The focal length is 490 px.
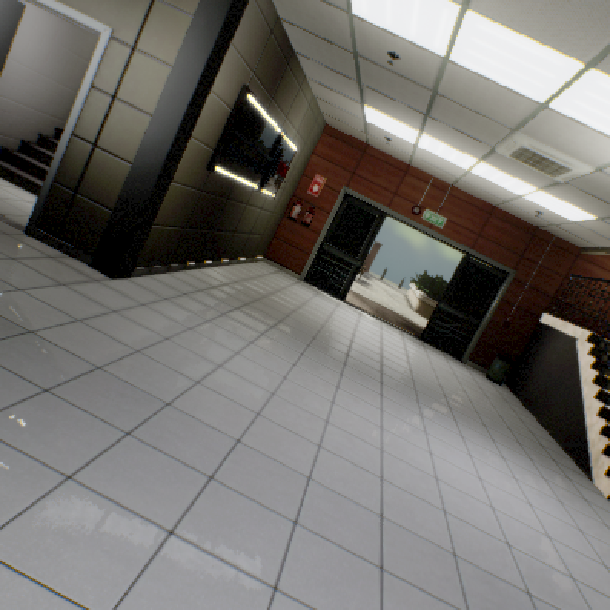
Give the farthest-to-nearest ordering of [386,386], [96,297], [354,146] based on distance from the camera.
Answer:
[354,146], [386,386], [96,297]

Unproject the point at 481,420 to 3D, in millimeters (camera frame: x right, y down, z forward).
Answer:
(2395, 1548, 6521)

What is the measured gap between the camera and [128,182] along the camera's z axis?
489 centimetres

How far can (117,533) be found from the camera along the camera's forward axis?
2007 millimetres

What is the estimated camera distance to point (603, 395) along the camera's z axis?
6961 mm

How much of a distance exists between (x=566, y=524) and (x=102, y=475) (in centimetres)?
402

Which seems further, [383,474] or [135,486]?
[383,474]

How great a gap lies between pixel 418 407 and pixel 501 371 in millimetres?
5136

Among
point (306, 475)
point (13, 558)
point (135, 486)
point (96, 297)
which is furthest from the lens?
point (96, 297)

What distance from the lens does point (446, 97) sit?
549 cm

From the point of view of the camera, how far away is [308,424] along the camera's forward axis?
383 cm

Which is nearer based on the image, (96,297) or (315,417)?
(315,417)

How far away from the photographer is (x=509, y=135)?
5.59 m

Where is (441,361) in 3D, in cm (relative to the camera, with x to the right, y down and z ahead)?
(270, 111, 949)

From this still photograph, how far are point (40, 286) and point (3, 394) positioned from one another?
171cm

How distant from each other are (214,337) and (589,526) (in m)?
3.98

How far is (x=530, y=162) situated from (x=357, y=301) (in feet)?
20.9

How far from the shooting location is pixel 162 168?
482cm

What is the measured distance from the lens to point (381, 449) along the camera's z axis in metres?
4.03

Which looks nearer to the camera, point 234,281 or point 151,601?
point 151,601

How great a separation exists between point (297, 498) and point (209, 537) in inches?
27.8

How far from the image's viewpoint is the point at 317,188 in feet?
35.3

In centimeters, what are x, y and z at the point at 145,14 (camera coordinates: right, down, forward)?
(-149, -275, 470)
